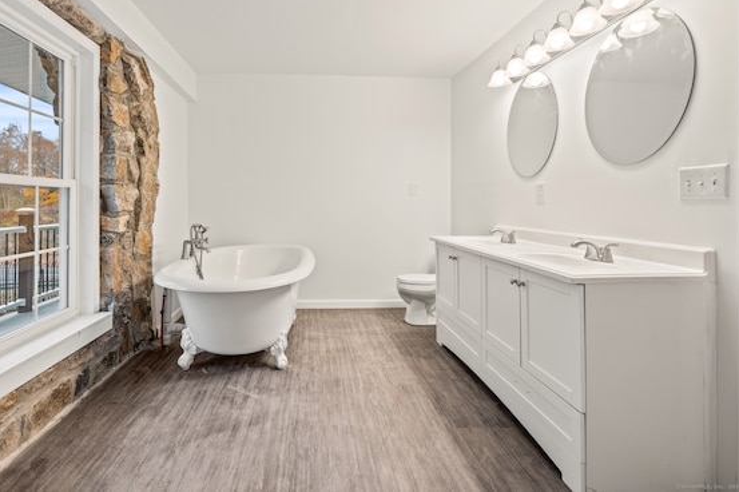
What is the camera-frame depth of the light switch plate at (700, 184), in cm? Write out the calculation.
Edge pixels: (678, 181), (728, 181)
True span across the view ~ 17.8 cm
Span in the image = 728 - 678 = 50 px
Focal length ~ 400 px
Depth = focal length * true span / span in the image = 400 * 17.8 / 50 = 142.4 cm
